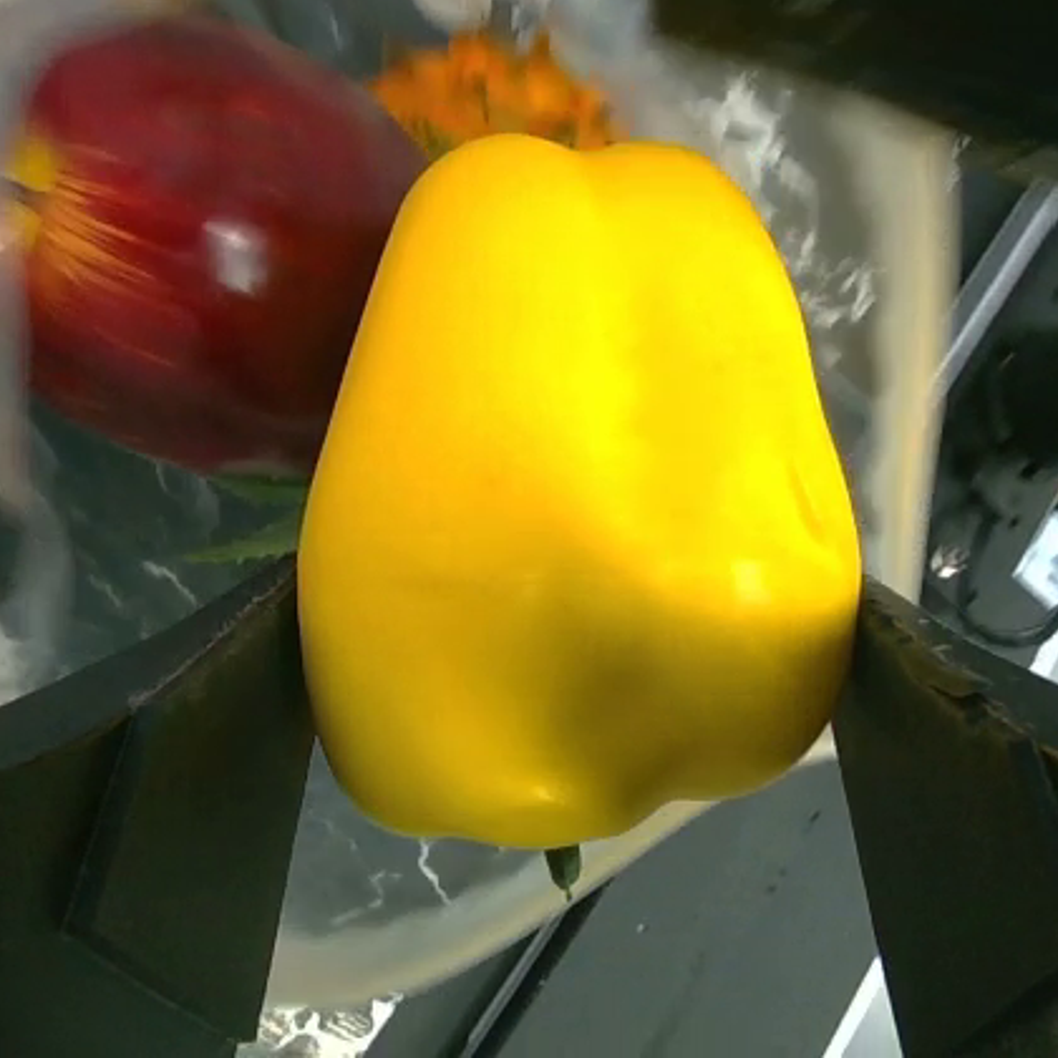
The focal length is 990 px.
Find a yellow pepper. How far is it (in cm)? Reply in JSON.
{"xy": [580, 540], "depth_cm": 10.4}
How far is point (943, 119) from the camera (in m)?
0.112
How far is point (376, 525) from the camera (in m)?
0.108
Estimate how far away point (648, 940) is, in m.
0.356
